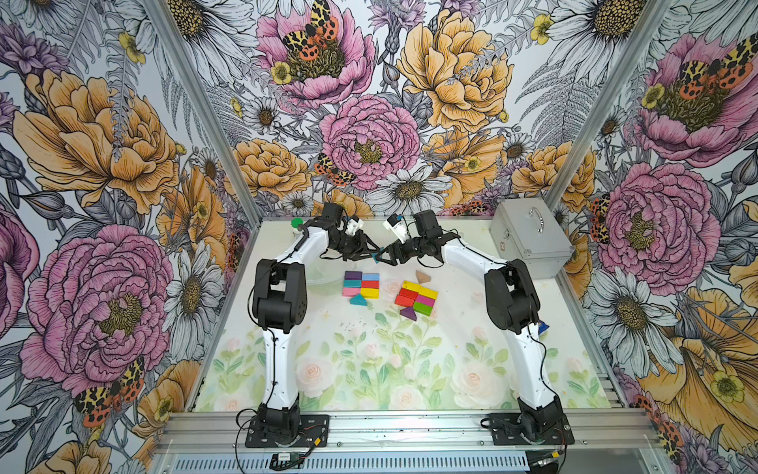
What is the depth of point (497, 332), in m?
0.93
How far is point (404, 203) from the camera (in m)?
1.23
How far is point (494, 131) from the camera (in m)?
0.99
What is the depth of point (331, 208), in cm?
85.6
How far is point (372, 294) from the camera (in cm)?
100.8
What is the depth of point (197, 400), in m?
0.81
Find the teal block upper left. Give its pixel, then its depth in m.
(359, 299), 0.987 m
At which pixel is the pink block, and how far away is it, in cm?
(348, 292), 100.7 cm
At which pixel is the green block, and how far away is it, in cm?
(424, 309), 97.6 cm
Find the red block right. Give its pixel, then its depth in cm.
(411, 294), 99.8 cm
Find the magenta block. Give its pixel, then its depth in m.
(420, 298), 0.990 m
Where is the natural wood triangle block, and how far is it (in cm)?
(422, 277), 104.0 cm
